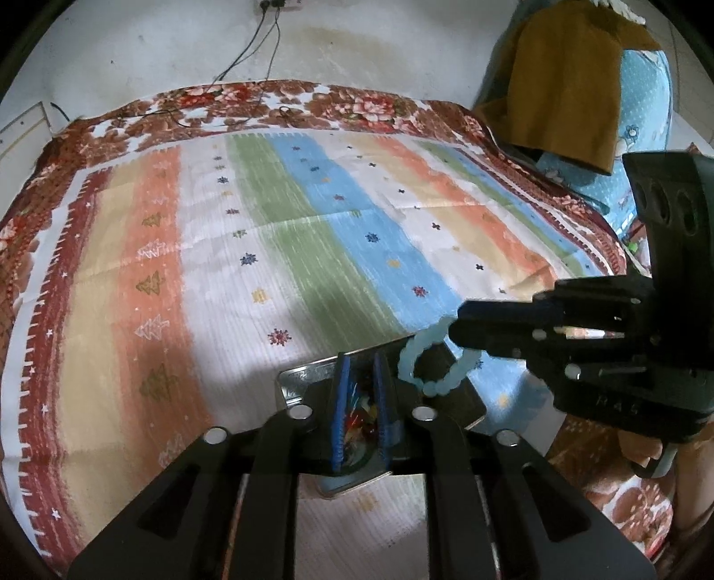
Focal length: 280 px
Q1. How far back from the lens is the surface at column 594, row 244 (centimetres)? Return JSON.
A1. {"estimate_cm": 68.3}

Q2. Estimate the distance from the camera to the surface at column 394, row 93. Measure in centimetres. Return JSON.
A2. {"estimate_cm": 103.4}

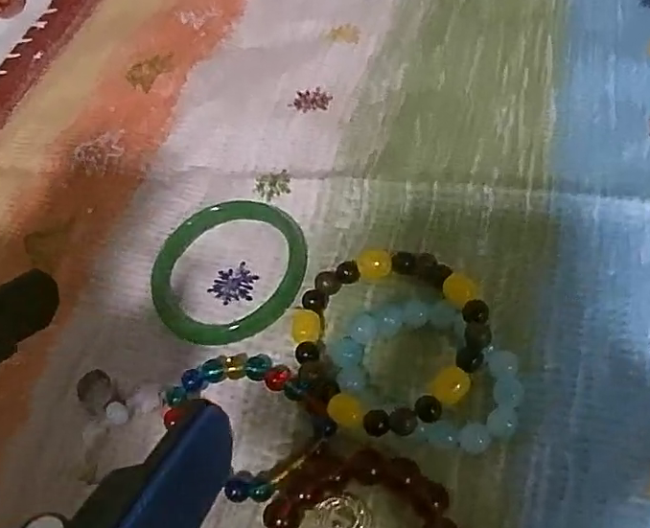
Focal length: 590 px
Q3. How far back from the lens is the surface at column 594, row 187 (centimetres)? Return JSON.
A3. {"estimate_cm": 24.0}

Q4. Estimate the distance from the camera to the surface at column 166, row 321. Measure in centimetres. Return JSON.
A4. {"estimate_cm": 26.3}

